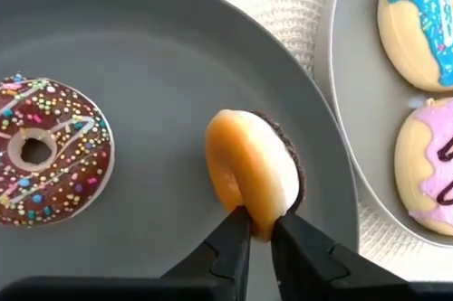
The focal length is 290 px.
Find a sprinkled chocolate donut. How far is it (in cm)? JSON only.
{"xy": [24, 150], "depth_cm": 10.0}
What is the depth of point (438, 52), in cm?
16.5
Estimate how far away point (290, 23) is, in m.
0.166
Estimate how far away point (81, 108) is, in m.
0.097
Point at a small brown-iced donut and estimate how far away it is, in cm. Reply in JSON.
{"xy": [252, 172], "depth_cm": 9.3}
